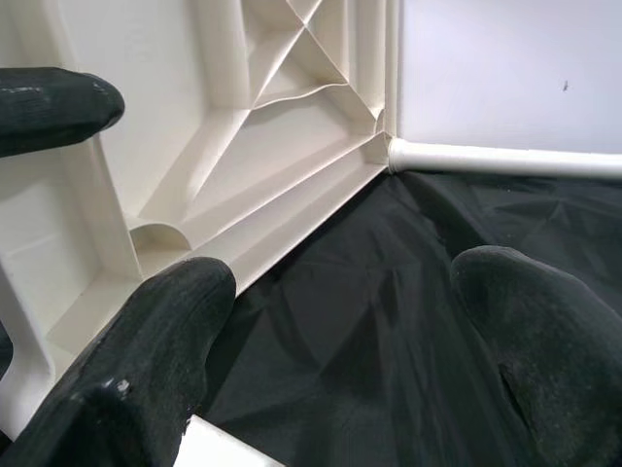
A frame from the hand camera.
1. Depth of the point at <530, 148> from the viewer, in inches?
roughly 19.1 inches
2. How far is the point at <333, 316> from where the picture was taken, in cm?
roughly 28.7 centimetres
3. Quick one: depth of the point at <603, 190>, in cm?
roughly 48.3 centimetres
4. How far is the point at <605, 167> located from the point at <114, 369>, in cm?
roughly 57.3 centimetres
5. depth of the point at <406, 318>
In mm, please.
roughly 283 millimetres
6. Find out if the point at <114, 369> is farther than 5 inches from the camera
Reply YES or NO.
NO
